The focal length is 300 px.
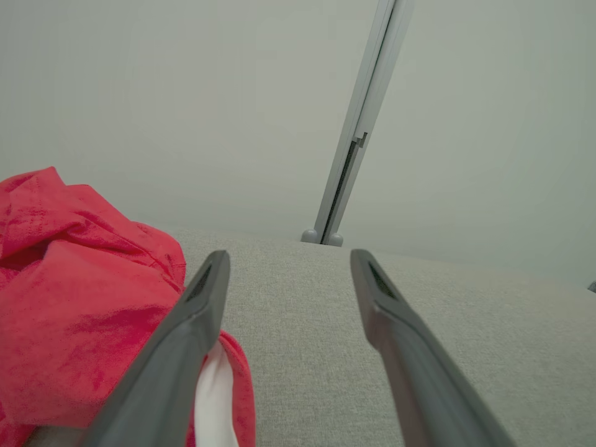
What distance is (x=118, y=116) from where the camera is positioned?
628 mm

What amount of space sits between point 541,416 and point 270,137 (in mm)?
625

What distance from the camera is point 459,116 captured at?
0.711 m

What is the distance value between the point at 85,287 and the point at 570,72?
3.236ft

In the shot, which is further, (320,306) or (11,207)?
(320,306)

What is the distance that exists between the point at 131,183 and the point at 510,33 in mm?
884

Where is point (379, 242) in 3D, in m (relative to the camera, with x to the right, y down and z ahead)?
(0.224, 0.053, 0.843)

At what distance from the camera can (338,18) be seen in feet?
1.964

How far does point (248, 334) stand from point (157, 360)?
0.200m

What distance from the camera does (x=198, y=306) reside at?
0.078m

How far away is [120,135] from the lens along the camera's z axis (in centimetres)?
64.4

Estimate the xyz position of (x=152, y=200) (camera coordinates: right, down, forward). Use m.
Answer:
(-0.340, -0.053, 0.715)

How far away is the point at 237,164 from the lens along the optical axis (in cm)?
70.2

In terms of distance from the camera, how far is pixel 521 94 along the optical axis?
27.58 inches

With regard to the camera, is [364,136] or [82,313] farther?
[364,136]

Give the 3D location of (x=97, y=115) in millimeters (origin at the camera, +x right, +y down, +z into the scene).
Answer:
(-408, -221, 620)

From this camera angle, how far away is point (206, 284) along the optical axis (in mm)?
86

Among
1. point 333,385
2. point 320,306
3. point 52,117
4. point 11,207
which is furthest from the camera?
point 52,117

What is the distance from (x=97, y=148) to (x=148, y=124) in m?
0.126

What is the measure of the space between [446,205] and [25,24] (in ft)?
3.217

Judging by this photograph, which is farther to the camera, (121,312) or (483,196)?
(483,196)

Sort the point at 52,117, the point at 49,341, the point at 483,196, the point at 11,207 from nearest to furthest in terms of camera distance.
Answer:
1. the point at 49,341
2. the point at 11,207
3. the point at 52,117
4. the point at 483,196

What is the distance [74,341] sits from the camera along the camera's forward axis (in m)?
0.126
